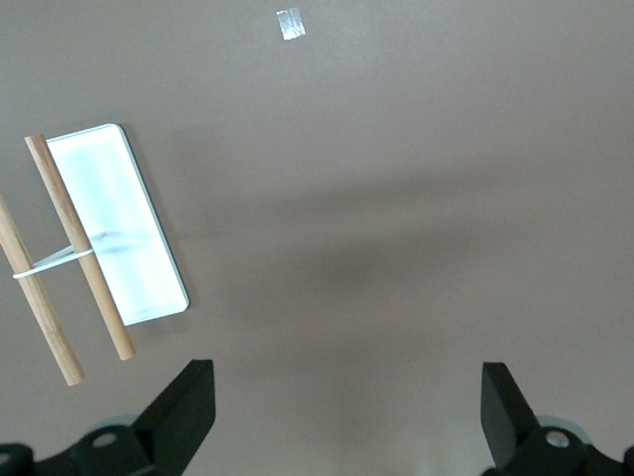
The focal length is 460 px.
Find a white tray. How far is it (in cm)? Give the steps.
Pixel: (95, 160)
Edge pixels: (83, 131), (156, 316)
Apparent size = sqrt((156 - 83)^2 + (316 - 131)^2) = 199 px
True size: about 24.0 cm
Depth = focal length * true size / apparent size = 460 * 24.0 / 199 = 55.5 cm
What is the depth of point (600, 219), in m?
0.565
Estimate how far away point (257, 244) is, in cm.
55.9
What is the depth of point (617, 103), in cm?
53.2
